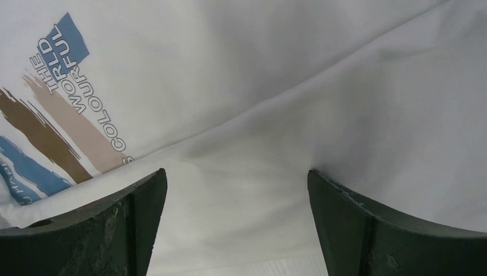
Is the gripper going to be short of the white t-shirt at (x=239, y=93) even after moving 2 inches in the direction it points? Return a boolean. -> False
